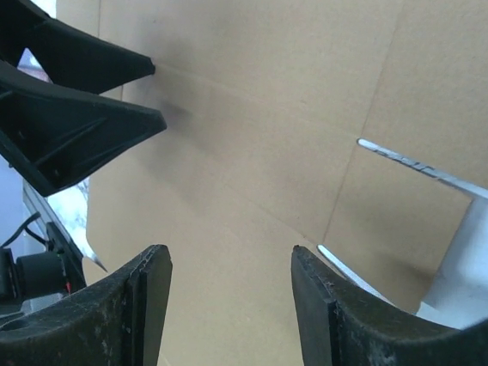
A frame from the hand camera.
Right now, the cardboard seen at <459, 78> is 10.9 centimeters from the gripper tips.
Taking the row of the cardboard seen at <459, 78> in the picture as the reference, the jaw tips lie below it.
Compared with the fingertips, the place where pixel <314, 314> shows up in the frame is lower.
